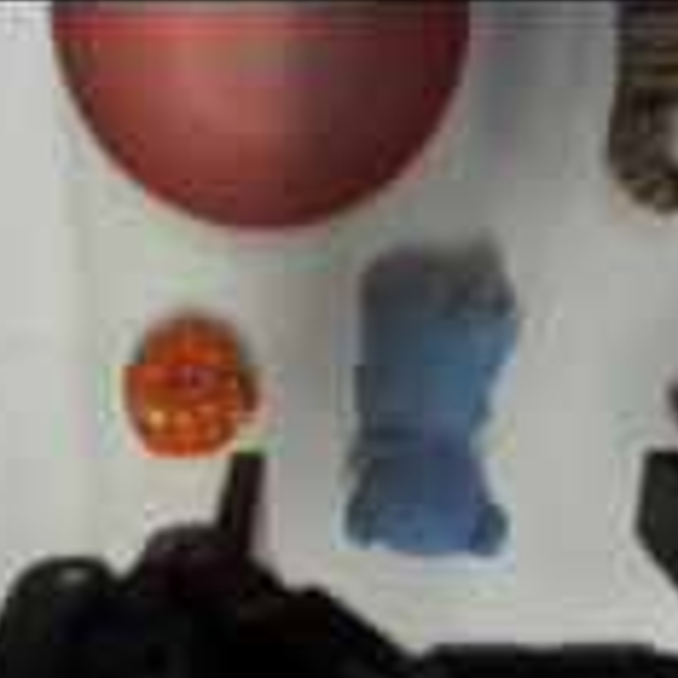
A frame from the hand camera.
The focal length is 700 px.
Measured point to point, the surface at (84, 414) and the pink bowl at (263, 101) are 204 mm apart.
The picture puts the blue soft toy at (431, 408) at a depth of 349 mm.
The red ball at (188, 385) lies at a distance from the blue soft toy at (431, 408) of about 123 mm.
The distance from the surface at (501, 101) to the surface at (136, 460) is 286 mm.
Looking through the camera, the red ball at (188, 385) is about 351 mm away.
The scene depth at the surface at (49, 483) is 421 mm.
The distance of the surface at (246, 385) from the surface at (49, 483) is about 155 mm.
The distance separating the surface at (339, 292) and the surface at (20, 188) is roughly 177 mm.
